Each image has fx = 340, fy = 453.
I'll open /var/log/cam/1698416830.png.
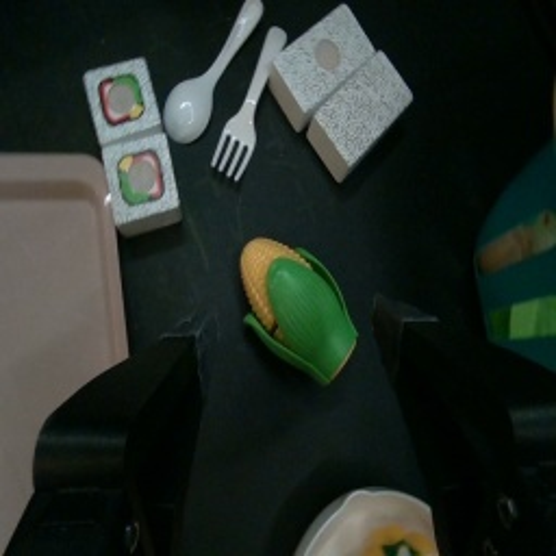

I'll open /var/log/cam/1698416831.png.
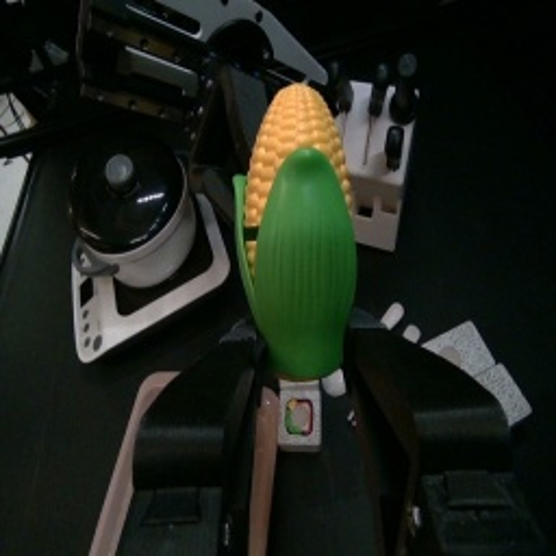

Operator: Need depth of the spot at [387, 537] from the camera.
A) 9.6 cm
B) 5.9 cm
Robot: A
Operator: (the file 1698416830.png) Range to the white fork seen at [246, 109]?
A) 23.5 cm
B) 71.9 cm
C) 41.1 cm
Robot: A
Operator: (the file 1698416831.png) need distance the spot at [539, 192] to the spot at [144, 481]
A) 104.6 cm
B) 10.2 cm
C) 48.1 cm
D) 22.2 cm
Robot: C
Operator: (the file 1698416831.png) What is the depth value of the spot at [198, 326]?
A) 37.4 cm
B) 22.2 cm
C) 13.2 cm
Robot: A
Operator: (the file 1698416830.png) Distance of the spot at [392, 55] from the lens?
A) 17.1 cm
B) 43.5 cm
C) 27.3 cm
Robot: C
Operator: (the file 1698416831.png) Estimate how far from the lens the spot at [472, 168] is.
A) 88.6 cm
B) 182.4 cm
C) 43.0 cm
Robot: C
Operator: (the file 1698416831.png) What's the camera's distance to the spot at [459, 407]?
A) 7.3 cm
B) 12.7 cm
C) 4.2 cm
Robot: A
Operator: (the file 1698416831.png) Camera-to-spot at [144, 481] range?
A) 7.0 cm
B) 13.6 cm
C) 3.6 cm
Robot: A
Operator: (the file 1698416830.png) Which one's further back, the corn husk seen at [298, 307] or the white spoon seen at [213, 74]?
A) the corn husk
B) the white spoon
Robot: B
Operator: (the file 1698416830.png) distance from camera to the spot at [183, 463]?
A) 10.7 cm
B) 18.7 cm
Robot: A
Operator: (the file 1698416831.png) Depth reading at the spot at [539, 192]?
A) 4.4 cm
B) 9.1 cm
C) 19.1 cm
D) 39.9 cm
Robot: D
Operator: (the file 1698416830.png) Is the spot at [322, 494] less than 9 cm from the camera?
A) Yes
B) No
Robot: B
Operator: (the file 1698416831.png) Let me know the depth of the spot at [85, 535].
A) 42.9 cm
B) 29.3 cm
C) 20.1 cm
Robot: B
